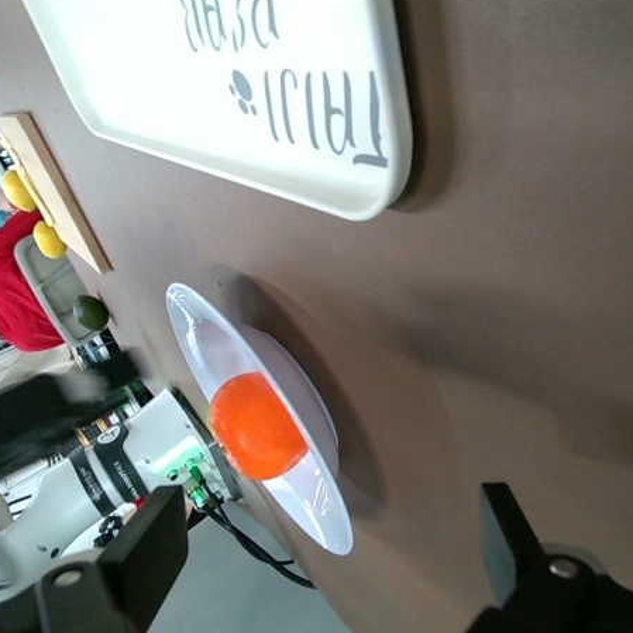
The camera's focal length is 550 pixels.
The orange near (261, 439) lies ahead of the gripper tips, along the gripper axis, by 0.177 m.
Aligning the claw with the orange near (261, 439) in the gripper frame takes 0.056 m to the left and 0.051 m down.
